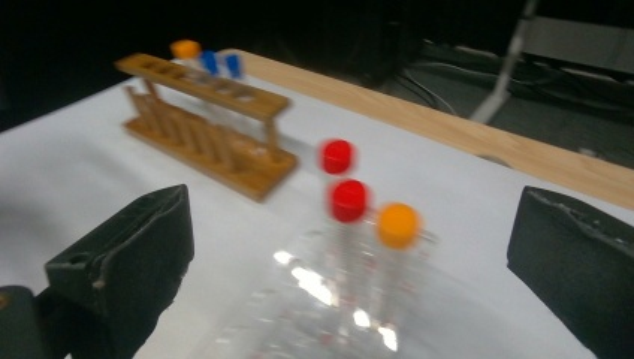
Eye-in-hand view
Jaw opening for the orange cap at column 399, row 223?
2.0 cm.
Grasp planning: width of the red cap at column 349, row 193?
1.7 cm.
